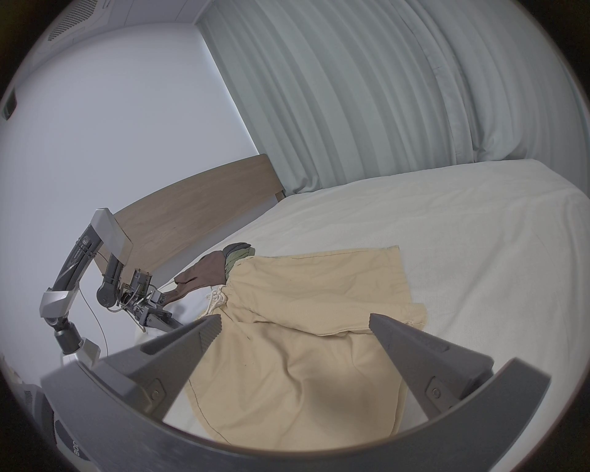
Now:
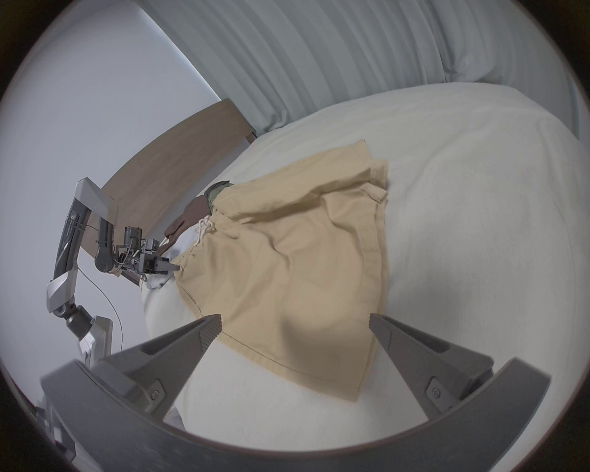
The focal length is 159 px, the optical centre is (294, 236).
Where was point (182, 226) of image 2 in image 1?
[193, 281]
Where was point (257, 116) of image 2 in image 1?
[288, 177]
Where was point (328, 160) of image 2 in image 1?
[358, 266]
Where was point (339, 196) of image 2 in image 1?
[367, 340]
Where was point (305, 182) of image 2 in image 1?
[335, 317]
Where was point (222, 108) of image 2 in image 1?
[259, 162]
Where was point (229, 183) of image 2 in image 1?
[250, 249]
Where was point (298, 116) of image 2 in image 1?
[328, 185]
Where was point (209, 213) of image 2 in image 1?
[224, 280]
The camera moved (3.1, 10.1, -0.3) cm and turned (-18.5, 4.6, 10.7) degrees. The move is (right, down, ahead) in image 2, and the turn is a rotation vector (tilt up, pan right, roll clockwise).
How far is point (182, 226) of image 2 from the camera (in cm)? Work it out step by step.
In image 1: (193, 281)
Lens distortion: too large to triangulate
Depth by eye ≈ 49.6 cm
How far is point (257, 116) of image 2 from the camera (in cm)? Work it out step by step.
In image 1: (288, 177)
Lens distortion: too large to triangulate
Depth by eye ≈ 111.5 cm
